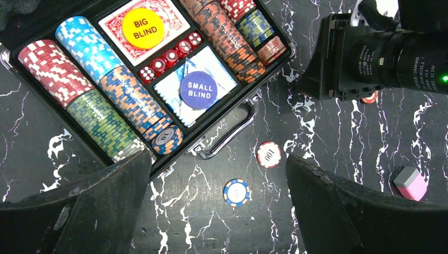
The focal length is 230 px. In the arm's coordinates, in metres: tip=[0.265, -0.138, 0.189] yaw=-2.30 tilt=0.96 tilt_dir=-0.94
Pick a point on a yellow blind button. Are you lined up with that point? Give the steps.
Yellow blind button: at (143, 29)
Spot straight below the gripper: (185, 148)
Error right in the picture: about -0.051 m
Error up in the picture: about 0.143 m
Picture right, in the arm's axes = (cos(yaw), sin(yaw)) = (cos(-2.30), sin(-2.30)) = (-0.666, -0.746)
Picture up, in the arm's axes = (-sin(yaw), cos(yaw)) = (0.746, -0.666)
Move = error right * picture right + error up * picture up = -0.051 * (-0.666, -0.746) + 0.143 * (0.746, -0.666) = (0.141, -0.057) m
Goal = tip + move = (0.265, -0.138) + (0.141, -0.057) = (0.406, -0.195) m
Length of the move = sqrt(0.141^2 + (-0.057)^2) = 0.152 m
Lined up (within 0.02 m)? 0.152 >= 0.02, so no
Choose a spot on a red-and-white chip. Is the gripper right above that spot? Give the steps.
Red-and-white chip: at (269, 152)
Spot straight below the gripper: (185, 148)
Error right in the picture: about 0.132 m
Error up in the picture: about -0.008 m
Picture right, in the arm's axes = (cos(yaw), sin(yaw)) = (cos(-2.30), sin(-2.30)) = (-0.666, -0.746)
Picture up, in the arm's axes = (-sin(yaw), cos(yaw)) = (0.746, -0.666)
Move = error right * picture right + error up * picture up = 0.132 * (-0.666, -0.746) + (-0.008) * (0.746, -0.666) = (-0.094, -0.093) m
Goal = tip + move = (0.265, -0.138) + (-0.094, -0.093) = (0.171, -0.231) m
Length of the move = sqrt((-0.094)^2 + (-0.093)^2) = 0.132 m
Lined up (within 0.02 m)? 0.132 >= 0.02, so no
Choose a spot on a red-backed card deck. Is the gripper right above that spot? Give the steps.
Red-backed card deck: at (134, 51)
Spot straight below the gripper: (185, 148)
Error right in the picture: about -0.062 m
Error up in the picture: about 0.118 m
Picture right, in the arm's axes = (cos(yaw), sin(yaw)) = (cos(-2.30), sin(-2.30)) = (-0.666, -0.746)
Picture up, in the arm's axes = (-sin(yaw), cos(yaw)) = (0.746, -0.666)
Move = error right * picture right + error up * picture up = -0.062 * (-0.666, -0.746) + 0.118 * (0.746, -0.666) = (0.129, -0.032) m
Goal = tip + move = (0.265, -0.138) + (0.129, -0.032) = (0.394, -0.170) m
Length of the move = sqrt(0.129^2 + (-0.032)^2) = 0.133 m
Lined up (within 0.02 m)? 0.133 >= 0.02, so no
